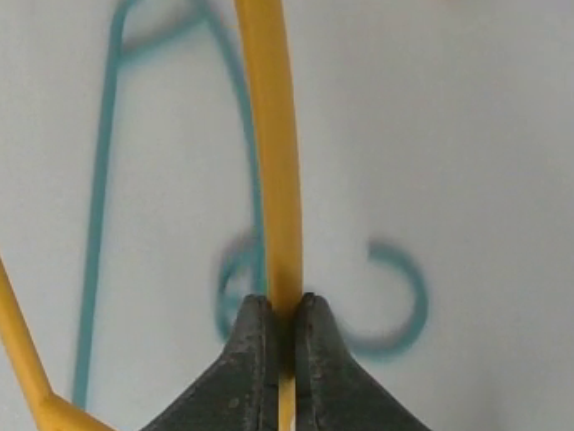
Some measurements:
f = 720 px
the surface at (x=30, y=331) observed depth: 0.391 meters
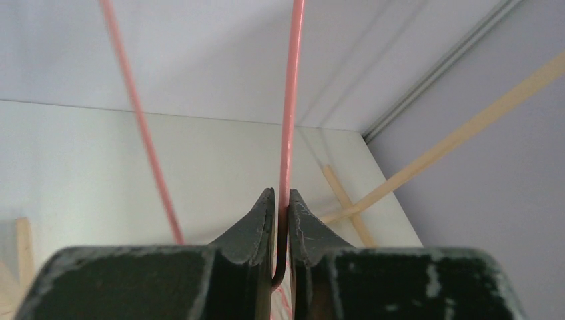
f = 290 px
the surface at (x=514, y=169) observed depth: 0.656 meters
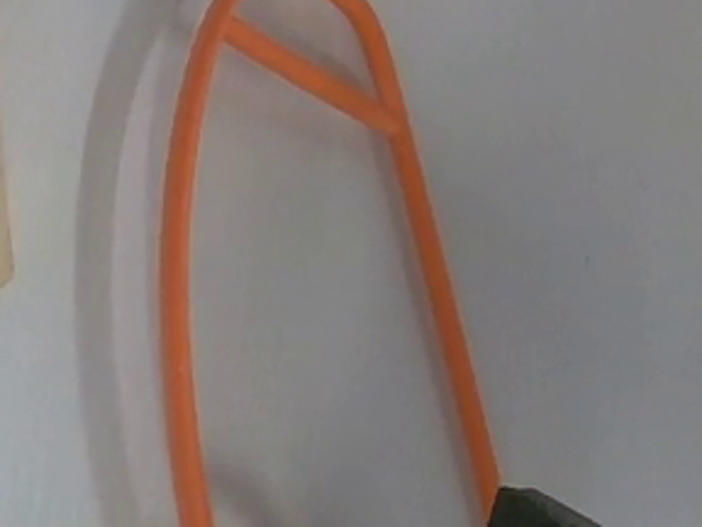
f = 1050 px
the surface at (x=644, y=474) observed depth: 0.333 meters
